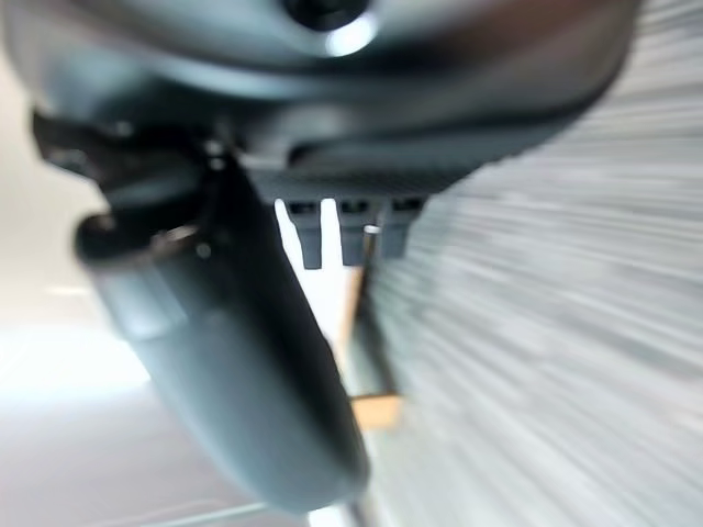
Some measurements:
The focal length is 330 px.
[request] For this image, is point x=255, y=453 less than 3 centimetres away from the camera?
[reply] Nope.
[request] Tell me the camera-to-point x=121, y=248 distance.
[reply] Approx. 5.1 centimetres.
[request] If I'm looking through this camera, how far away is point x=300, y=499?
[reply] Approx. 7.4 centimetres.
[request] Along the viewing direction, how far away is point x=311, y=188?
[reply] Approx. 7.8 centimetres.
